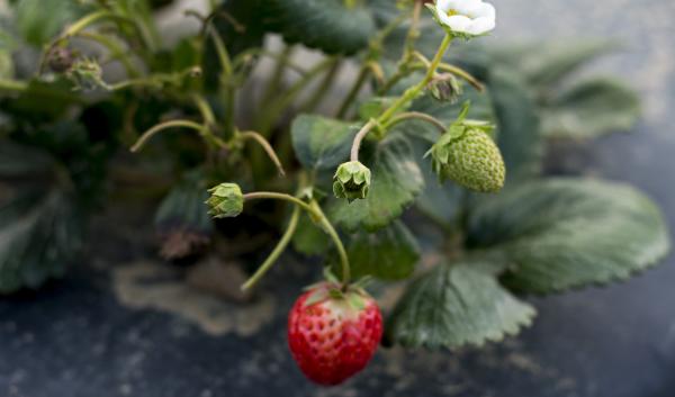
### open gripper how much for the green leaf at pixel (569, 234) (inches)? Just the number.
1.9

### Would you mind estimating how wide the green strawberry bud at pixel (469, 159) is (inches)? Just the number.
0.8

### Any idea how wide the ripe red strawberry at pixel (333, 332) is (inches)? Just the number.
1.3

